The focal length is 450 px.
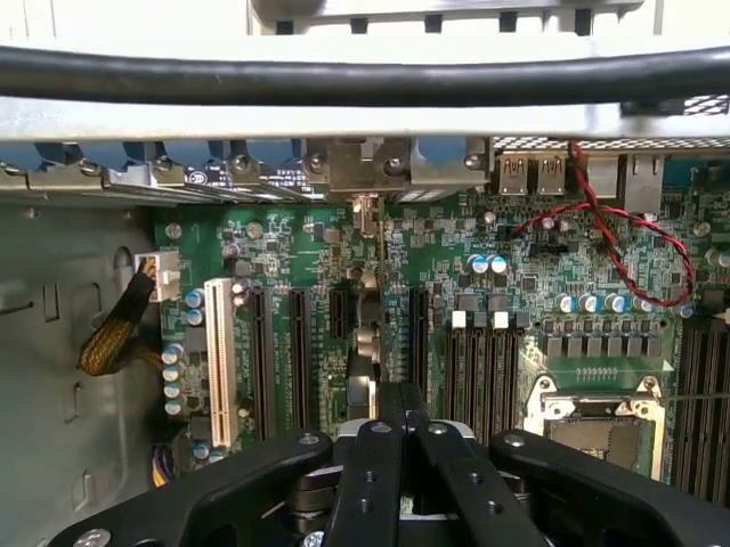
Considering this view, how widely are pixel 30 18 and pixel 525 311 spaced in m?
0.300

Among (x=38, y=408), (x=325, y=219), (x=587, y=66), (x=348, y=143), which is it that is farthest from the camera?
(x=325, y=219)

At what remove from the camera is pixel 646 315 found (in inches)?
9.14

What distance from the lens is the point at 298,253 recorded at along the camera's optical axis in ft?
0.759

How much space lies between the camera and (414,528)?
81 mm

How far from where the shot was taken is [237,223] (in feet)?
0.754

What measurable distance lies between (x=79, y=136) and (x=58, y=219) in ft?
0.382

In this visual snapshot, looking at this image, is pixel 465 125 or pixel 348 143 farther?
pixel 348 143

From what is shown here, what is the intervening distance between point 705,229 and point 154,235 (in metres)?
0.288

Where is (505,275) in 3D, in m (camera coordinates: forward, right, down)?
(0.230, 0.073, -0.002)

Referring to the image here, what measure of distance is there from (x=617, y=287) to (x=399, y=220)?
4.66 inches

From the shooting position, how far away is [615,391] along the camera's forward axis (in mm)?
237

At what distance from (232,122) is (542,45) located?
0.054 meters

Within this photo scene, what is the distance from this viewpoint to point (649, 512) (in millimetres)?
79

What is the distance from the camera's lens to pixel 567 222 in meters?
0.217

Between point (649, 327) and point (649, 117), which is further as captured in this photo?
point (649, 327)

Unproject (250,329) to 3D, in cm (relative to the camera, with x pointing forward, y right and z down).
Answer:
(23.3, -5.9, 2.7)

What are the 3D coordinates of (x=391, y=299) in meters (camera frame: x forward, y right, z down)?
(0.233, 0.014, 0.011)

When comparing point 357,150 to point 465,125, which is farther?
point 357,150

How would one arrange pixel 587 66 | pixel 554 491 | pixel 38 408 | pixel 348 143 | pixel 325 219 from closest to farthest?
pixel 587 66 < pixel 554 491 < pixel 348 143 < pixel 38 408 < pixel 325 219

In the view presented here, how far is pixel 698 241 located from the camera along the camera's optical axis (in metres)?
0.228

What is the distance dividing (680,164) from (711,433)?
145 millimetres

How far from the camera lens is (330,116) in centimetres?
7.5
